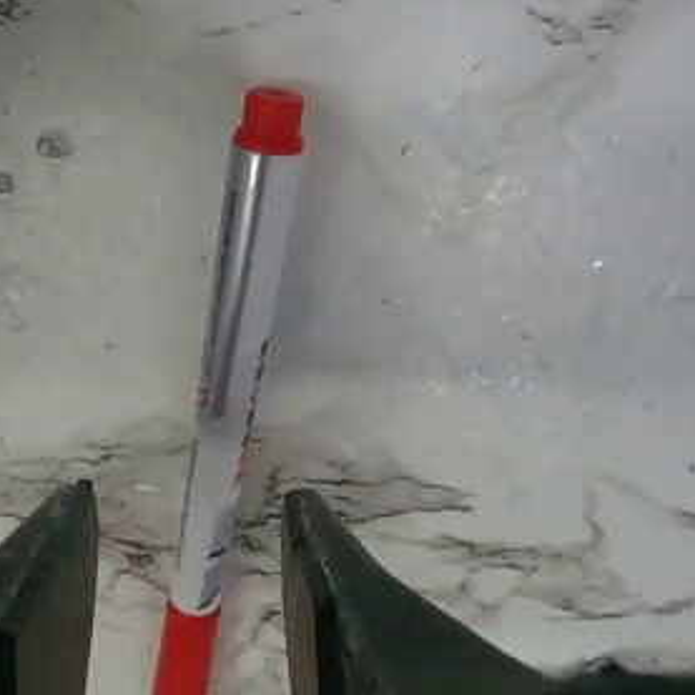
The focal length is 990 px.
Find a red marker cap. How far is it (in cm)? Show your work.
Pixel: (274, 111)
Endpoints: (266, 154), (282, 88)
Apparent size = sqrt((282 - 266)**2 + (154 - 88)**2) = 68 px
Physical size ~ 1.0 cm
Depth = focal length * physical size / apparent size = 990 * 1.0 / 68 = 14.6 cm
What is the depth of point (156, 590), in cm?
20.6
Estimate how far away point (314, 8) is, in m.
0.147
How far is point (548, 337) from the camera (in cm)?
17.1
